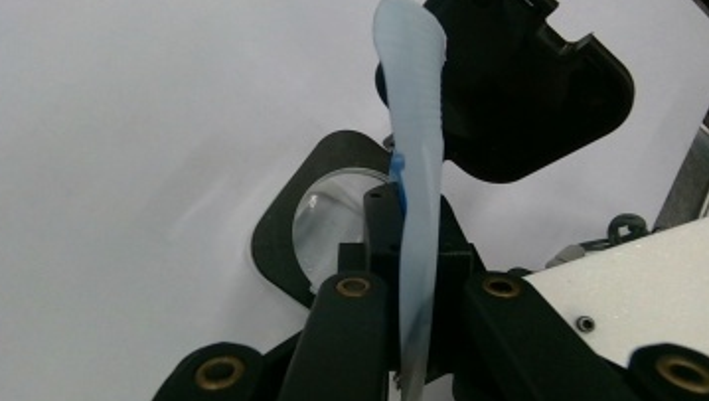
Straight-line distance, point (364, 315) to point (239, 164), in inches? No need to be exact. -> roughly 8 inches
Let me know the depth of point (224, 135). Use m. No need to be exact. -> roughly 0.25 meters
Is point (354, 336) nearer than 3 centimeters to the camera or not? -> no
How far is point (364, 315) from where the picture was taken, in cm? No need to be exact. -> roughly 7 centimeters
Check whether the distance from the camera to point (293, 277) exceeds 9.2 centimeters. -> yes
